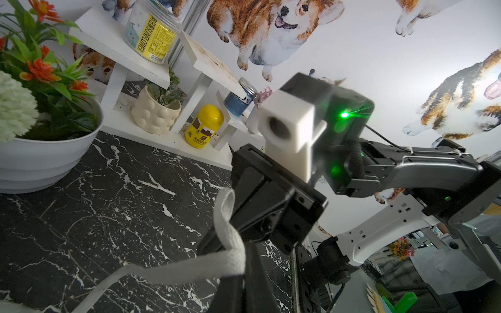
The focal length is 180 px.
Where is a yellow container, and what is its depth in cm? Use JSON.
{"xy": [207, 122], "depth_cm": 48.8}
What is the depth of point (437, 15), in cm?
50.7
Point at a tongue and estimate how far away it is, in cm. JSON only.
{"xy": [279, 23], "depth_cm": 58.8}
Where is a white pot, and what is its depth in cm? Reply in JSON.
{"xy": [154, 118], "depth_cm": 41.8}
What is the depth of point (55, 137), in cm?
22.2
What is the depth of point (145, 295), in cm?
24.7
